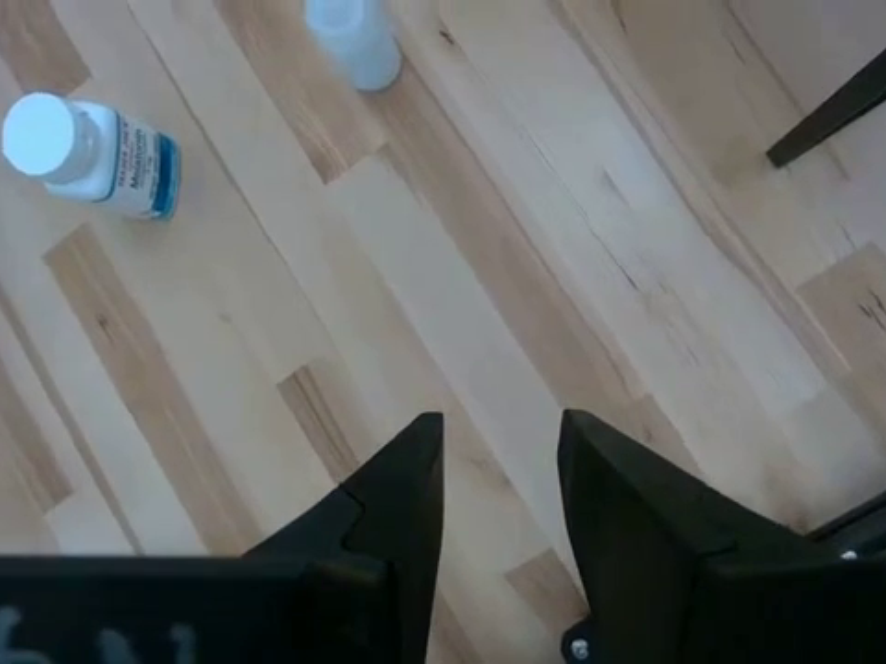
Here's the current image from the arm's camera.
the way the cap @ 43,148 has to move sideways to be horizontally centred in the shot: right.
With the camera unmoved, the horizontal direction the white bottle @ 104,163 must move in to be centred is right.
